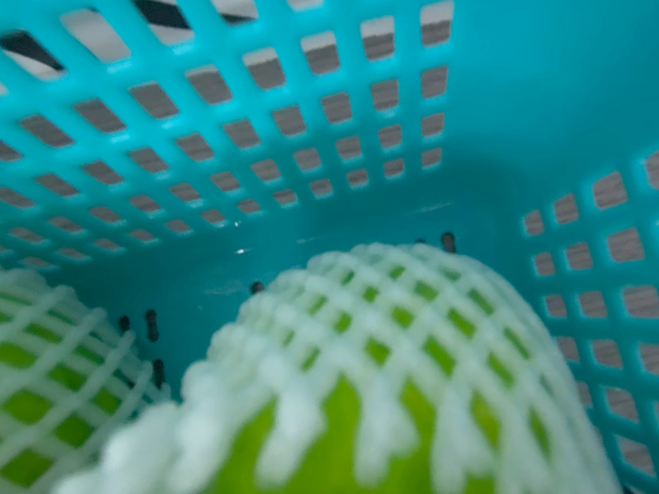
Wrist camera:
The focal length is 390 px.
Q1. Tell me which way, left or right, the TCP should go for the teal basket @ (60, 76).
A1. Left.

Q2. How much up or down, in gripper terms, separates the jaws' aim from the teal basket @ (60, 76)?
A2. 8.2 cm up.

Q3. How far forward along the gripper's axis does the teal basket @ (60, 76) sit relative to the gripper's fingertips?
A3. Approx. 1.7 cm.

